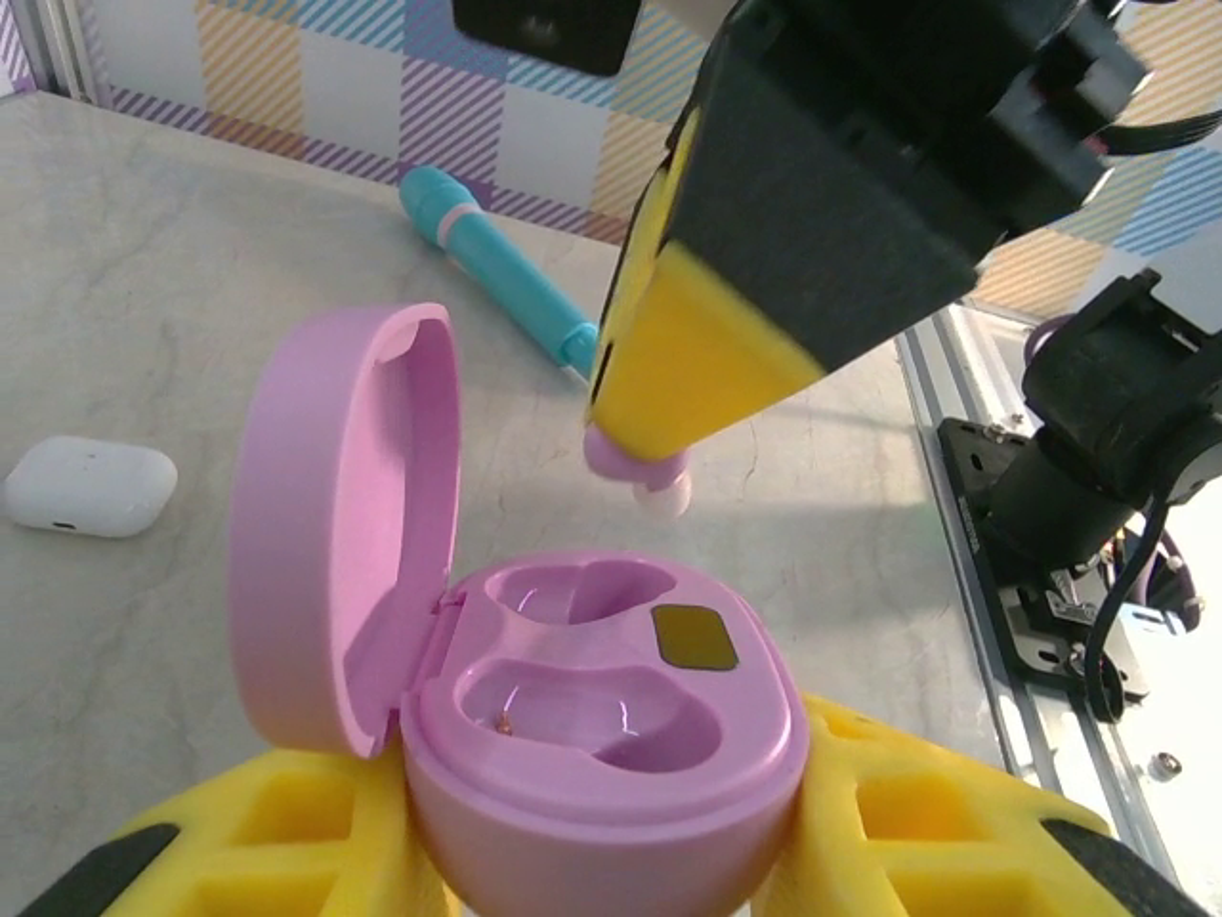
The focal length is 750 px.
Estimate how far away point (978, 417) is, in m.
0.529
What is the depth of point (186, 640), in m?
0.287
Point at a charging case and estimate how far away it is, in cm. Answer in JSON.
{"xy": [592, 707], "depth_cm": 7.4}
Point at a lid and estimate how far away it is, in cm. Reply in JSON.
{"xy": [329, 402], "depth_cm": 5.6}
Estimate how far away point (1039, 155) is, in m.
0.122
